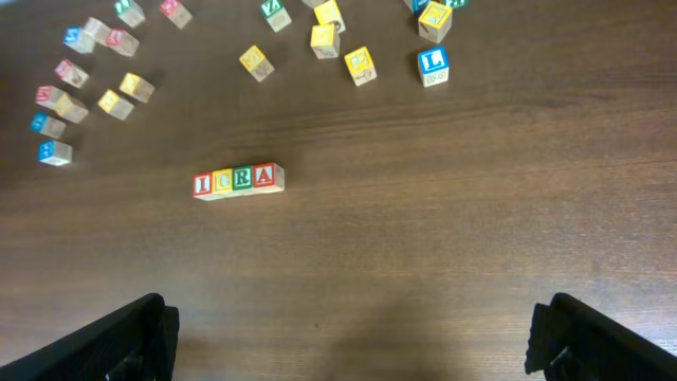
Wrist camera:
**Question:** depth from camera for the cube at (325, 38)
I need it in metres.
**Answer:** ~0.458 m

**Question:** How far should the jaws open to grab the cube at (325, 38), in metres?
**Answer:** ~0.040 m

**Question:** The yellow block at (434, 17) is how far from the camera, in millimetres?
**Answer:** ~420 mm

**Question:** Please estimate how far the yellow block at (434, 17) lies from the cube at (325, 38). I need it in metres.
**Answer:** ~0.141 m

